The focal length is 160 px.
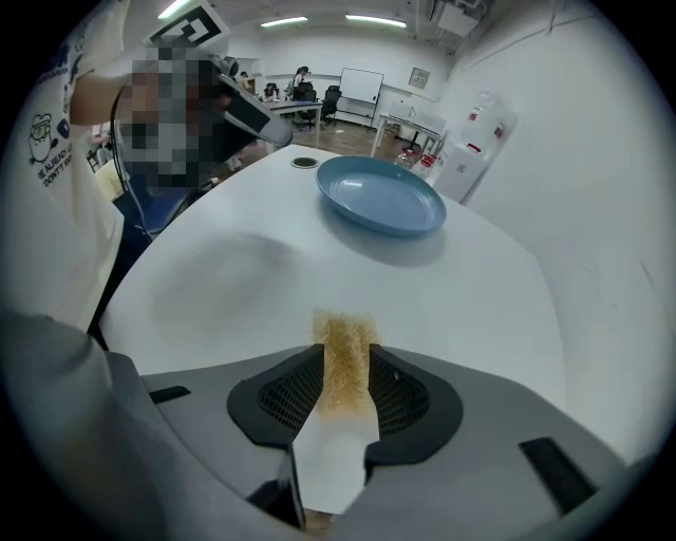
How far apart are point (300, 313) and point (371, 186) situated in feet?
0.95

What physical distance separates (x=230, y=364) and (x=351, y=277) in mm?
155

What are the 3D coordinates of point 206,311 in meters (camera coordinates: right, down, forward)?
(-0.147, 0.044, 0.134)

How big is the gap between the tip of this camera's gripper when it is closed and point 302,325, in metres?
0.06

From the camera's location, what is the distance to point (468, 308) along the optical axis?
196 mm

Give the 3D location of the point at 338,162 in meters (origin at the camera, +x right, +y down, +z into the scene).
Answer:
(-0.016, -0.228, 0.301)

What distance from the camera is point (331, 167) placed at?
290 millimetres

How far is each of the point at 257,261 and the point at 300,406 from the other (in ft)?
0.52

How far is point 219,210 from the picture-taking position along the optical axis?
212 millimetres

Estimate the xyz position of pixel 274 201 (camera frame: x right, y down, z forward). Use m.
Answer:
(-0.120, -0.114, 0.241)

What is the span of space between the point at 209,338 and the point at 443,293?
11.11 inches

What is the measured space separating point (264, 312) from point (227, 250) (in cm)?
10.0

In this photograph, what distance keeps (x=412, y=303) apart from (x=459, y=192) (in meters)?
1.34

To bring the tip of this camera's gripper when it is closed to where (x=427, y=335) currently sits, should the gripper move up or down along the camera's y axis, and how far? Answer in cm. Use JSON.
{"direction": "down", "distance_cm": 2.3}

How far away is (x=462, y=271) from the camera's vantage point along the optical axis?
0.762 feet

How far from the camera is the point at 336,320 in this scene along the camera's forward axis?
0.518 ft

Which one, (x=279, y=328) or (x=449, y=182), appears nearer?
(x=279, y=328)

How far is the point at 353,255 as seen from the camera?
0.21 meters

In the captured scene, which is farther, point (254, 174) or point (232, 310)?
point (254, 174)

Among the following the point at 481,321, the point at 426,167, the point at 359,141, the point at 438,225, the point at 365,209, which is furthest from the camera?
the point at 359,141

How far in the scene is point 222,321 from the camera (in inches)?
5.25

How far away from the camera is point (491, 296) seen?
21.7 centimetres

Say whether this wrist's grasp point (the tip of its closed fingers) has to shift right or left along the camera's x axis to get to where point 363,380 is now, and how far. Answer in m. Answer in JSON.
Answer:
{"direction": "right", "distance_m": 0.024}

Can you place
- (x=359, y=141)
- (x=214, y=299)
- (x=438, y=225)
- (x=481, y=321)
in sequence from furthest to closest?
(x=359, y=141)
(x=438, y=225)
(x=481, y=321)
(x=214, y=299)

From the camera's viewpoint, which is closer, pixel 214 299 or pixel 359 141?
pixel 214 299

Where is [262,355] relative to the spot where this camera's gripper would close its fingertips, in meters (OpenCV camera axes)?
(-0.070, 0.026, 0.020)

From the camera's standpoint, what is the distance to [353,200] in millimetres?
276
